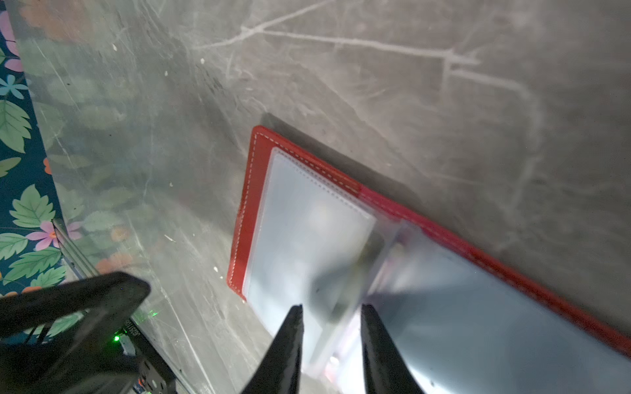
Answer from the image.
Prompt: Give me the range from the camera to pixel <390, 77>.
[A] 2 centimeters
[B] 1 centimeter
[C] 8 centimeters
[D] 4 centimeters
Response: C

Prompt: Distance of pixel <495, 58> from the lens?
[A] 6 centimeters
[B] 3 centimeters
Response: A

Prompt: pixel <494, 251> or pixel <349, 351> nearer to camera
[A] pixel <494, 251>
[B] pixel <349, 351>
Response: A

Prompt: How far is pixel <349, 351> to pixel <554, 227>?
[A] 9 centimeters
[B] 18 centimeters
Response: A

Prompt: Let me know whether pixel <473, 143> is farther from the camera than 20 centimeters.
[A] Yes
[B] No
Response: B

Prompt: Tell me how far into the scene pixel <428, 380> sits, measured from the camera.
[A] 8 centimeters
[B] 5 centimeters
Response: A

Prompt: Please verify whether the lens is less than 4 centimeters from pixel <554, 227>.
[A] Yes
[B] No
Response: B

